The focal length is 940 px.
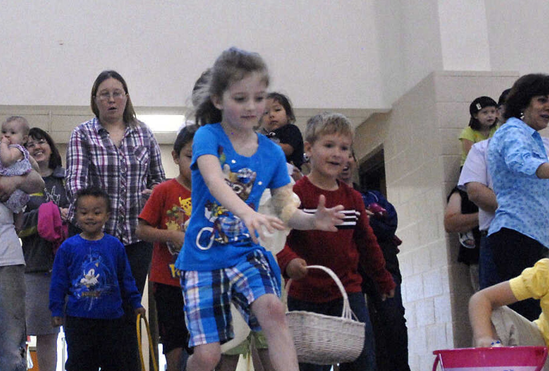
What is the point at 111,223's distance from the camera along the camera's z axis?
15.4 feet

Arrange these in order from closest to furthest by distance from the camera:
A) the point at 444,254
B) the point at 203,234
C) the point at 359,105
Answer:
the point at 203,234 < the point at 444,254 < the point at 359,105

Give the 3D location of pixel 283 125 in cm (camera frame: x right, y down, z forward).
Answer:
(5, -32, 508)

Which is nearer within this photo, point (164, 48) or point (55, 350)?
point (55, 350)

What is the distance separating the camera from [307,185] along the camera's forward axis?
394cm

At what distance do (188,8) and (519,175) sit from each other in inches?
150

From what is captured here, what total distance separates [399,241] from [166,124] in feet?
10.8

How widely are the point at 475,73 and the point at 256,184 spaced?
13.1ft

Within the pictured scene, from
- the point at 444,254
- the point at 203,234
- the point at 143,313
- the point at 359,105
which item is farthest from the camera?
the point at 359,105

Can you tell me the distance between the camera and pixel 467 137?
632 centimetres

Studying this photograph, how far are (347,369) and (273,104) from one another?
1739 mm

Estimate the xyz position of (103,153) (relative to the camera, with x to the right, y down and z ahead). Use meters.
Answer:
(-0.88, -0.17, 4.81)

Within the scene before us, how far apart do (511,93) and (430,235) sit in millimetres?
2025

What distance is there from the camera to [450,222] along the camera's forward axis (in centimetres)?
619

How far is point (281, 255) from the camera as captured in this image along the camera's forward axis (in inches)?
144

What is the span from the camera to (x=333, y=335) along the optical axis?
333cm

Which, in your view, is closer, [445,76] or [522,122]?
[522,122]

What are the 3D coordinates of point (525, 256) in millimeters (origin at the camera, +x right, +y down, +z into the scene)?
(1194, 340, 4577)

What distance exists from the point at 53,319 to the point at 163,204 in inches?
30.3

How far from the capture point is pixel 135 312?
4.42 m

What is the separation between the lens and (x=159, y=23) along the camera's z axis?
7645 millimetres

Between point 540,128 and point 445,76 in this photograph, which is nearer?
point 540,128

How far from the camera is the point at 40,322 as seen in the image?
501 cm
